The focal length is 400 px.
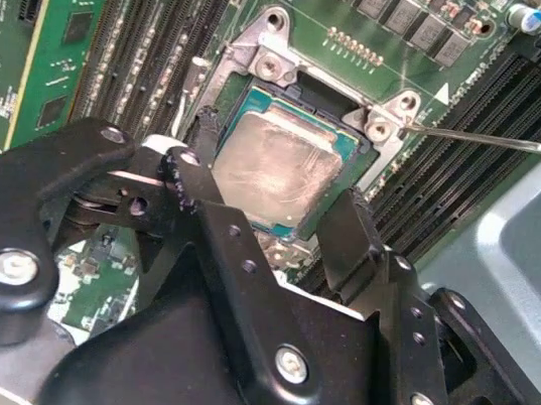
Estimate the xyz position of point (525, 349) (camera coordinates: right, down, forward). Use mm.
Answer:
(87, 50, 141)

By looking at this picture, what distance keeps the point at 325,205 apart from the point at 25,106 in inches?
4.50

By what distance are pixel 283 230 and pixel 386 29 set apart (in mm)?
86

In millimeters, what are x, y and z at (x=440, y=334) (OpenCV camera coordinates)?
(44, 35, 107)

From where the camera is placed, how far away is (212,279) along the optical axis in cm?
7.5

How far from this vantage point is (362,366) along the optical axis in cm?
8.0

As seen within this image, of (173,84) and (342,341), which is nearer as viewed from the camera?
(342,341)

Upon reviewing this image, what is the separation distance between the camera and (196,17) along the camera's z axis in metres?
0.126

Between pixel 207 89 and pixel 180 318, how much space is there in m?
0.094

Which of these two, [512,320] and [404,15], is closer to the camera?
[404,15]

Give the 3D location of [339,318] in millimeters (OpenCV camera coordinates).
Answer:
(15, 25, 88)

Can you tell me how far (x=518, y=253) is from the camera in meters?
0.161

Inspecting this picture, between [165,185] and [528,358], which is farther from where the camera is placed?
[528,358]

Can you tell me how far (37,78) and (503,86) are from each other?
0.151 metres

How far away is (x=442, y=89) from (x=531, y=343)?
0.093m

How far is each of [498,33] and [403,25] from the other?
0.035 meters

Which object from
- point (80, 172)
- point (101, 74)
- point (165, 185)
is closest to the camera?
point (80, 172)

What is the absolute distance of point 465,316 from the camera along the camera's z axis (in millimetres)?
108

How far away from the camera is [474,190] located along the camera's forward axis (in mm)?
169

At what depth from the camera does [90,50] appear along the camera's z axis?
12.7 centimetres

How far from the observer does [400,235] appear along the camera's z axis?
0.181m

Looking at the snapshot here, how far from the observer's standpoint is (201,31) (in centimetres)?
12.9

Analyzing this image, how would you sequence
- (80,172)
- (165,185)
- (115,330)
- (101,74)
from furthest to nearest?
1. (101,74)
2. (165,185)
3. (80,172)
4. (115,330)
